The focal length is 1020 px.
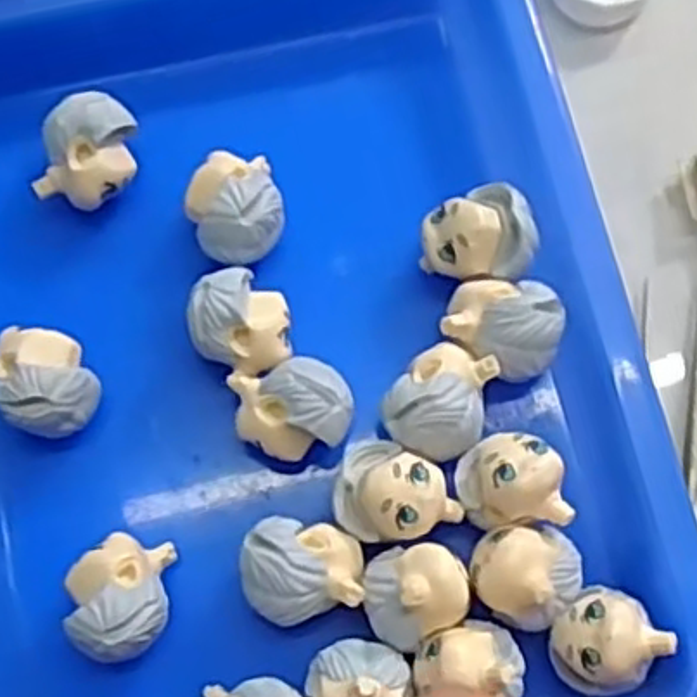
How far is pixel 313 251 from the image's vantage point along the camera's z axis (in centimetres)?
27.1

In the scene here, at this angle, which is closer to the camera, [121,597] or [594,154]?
[121,597]

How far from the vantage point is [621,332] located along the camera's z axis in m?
0.242

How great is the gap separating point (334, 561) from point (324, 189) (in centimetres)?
10.2

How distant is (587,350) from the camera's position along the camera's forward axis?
9.62 inches

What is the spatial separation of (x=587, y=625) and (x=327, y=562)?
5.9 cm

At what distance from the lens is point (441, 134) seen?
0.925 feet

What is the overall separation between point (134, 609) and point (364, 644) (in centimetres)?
5.2

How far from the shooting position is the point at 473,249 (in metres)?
0.249

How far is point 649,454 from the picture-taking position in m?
0.234

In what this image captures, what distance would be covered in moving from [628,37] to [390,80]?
0.229 ft

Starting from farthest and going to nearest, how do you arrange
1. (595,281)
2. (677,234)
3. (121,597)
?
(677,234)
(595,281)
(121,597)

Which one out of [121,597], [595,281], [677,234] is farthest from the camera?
[677,234]

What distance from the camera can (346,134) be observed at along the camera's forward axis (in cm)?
28.0

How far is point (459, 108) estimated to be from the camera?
28.4 cm

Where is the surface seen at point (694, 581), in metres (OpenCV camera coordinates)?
(0.078, 0.053, 0.225)

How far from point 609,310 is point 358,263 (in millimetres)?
67

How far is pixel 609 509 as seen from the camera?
24.4 cm

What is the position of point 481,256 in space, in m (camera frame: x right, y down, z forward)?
(0.033, -0.022, 0.252)

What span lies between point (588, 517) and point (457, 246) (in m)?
0.075

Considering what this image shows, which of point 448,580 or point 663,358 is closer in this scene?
point 448,580

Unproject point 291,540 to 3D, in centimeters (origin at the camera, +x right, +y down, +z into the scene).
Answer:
(-1.3, 4.3, 22.7)

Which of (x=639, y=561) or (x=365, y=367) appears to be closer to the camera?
(x=639, y=561)
